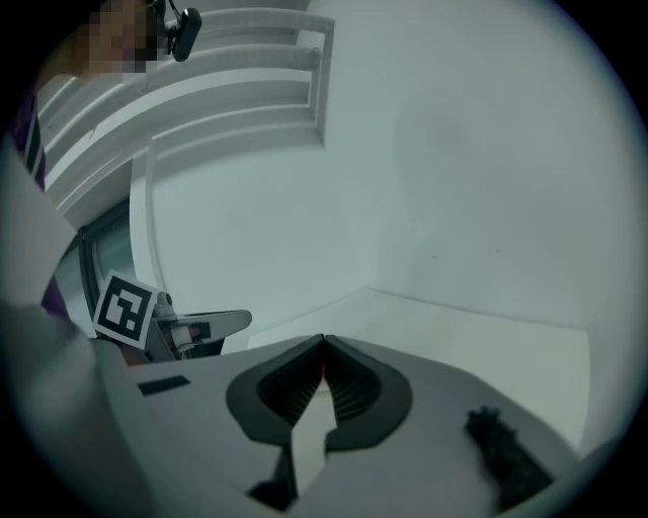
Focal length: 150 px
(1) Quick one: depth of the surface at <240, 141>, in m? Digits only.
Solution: 0.606
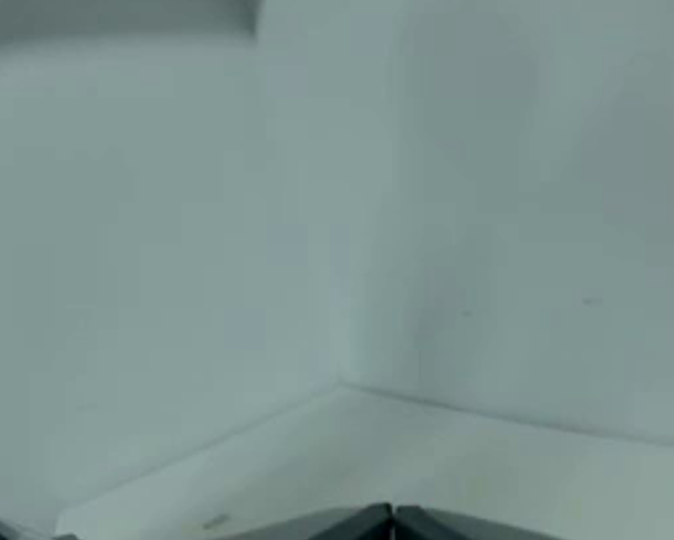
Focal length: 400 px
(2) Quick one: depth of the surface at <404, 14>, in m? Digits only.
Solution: 0.489
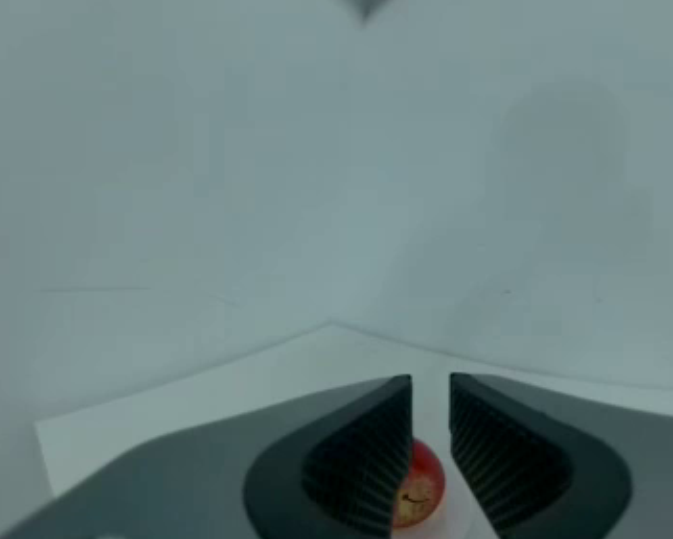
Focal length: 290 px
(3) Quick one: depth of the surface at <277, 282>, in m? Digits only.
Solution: 0.618
